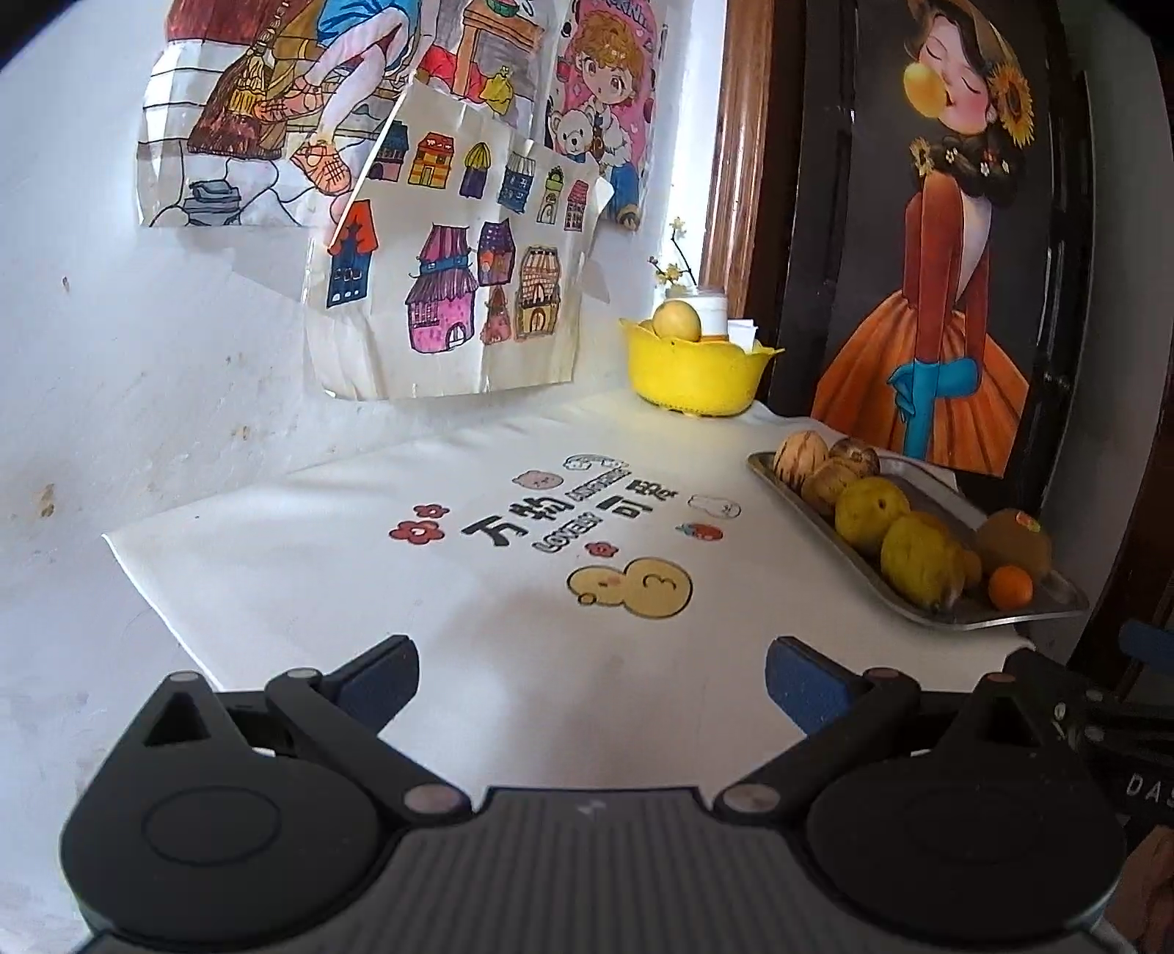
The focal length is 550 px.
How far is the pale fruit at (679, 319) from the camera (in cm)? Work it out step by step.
Real span ≈ 5.6 cm
Edge pixels: (653, 315), (701, 323)
Span in pixels = √((701 - 653)² + (323 - 315)²) = 49 px
Distance = focal length × real span / span in pixels = 550 × 5.6 / 49 = 62.9 cm
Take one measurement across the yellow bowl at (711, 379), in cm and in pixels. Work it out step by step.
Real span ≈ 16.6 cm
Edge pixels: (628, 362), (758, 383)
Span in pixels = √((758 - 628)² + (383 - 362)²) = 132 px
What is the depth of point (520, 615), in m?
0.242
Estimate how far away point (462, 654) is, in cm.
21.0
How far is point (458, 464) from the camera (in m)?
0.411
